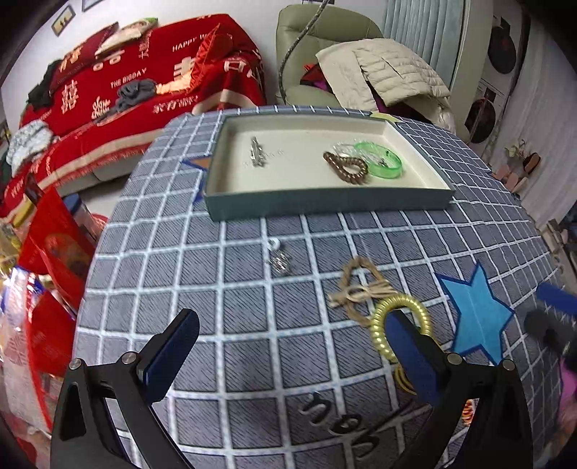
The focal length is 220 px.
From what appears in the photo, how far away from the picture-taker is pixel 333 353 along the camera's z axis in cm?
14.2

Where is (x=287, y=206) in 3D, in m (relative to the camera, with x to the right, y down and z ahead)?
(-0.003, -0.038, 0.206)

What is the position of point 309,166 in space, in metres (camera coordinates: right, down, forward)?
(0.024, -0.102, 0.268)

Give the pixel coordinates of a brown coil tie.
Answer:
(346,166)

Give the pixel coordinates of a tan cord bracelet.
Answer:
(360, 284)

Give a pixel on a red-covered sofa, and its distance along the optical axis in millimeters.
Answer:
[144,83], 830 millimeters

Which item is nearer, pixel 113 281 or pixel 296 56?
pixel 113 281

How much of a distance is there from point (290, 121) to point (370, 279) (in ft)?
0.932

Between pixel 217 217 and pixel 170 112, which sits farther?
pixel 170 112

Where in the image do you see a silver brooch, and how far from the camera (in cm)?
[257,153], 27.5 cm

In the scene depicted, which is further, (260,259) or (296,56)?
(296,56)

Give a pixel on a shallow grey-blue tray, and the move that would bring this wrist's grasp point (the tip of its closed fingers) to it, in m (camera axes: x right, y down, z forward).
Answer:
(324, 206), offset (0.033, -0.074, 0.083)

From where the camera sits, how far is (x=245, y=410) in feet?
0.377

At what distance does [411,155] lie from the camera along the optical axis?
0.291 m

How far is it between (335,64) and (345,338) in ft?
2.926

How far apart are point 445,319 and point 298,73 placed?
1162 mm

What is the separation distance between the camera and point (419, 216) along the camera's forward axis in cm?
23.0

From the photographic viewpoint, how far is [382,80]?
0.528 metres

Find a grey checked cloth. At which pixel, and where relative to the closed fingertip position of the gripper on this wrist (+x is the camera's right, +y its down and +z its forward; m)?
(252, 324), offset (-0.028, 0.022, 0.022)

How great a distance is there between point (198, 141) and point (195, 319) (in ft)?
1.034

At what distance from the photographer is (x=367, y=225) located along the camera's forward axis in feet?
0.706

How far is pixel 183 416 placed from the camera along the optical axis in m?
0.106

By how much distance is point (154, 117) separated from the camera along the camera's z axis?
2.443 feet
